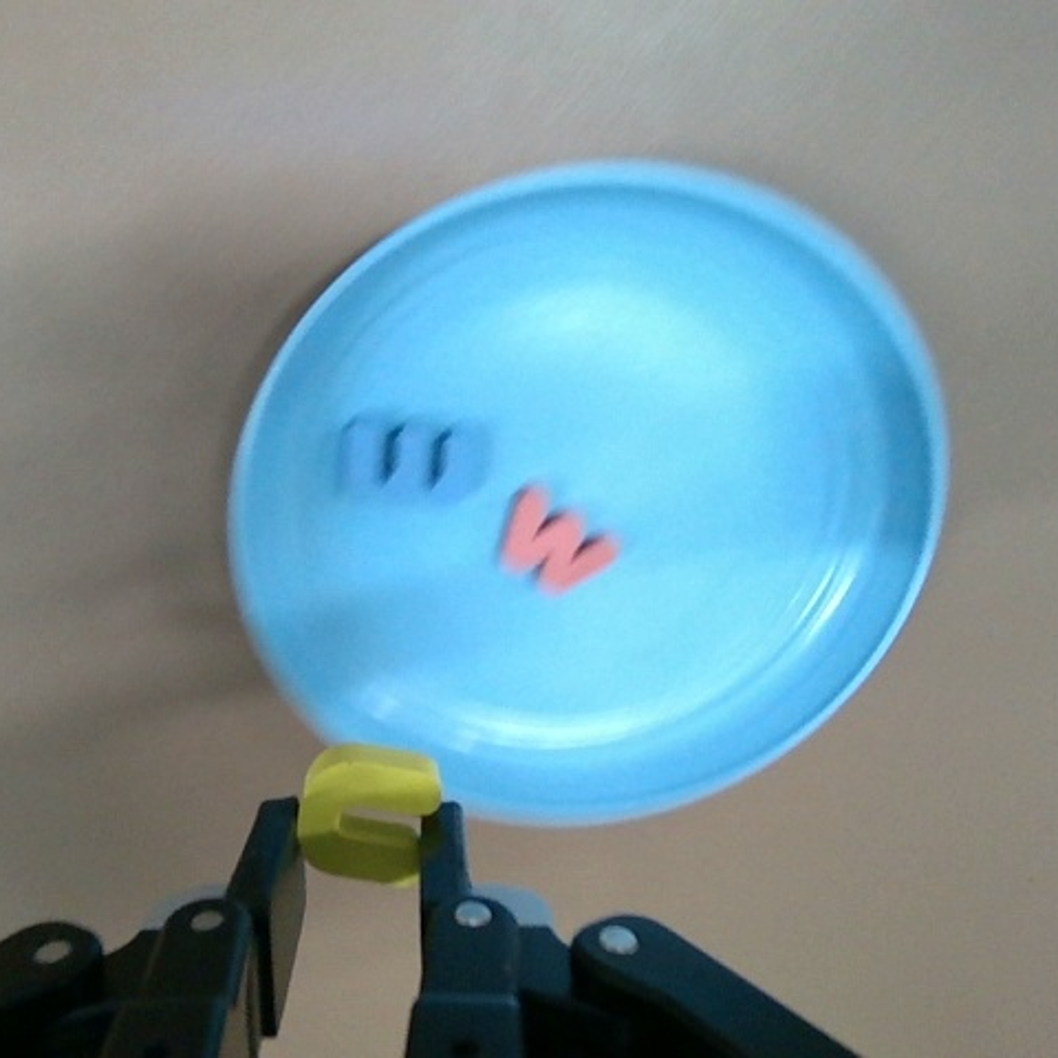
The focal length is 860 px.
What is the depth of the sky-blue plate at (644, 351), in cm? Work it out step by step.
Physical span ≈ 19.2 cm
Opposite edges: (288, 337), (893, 635)
Span in the image = sqrt((893 - 288)^2 + (635 - 337)^2) = 674 px
Distance = focal length * physical span / span in the image = 860 * 19.2 / 674 = 24.5 cm
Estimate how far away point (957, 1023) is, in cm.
35.2
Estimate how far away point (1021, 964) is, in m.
0.338
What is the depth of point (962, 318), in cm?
23.7
